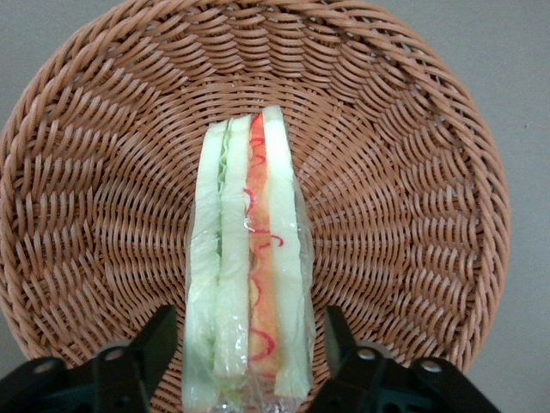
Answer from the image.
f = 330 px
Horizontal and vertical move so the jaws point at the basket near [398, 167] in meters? right by 0.093 / up by 0.071
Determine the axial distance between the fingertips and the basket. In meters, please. 0.069
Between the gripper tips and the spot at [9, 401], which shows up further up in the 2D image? the gripper tips
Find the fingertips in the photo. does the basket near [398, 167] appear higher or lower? higher
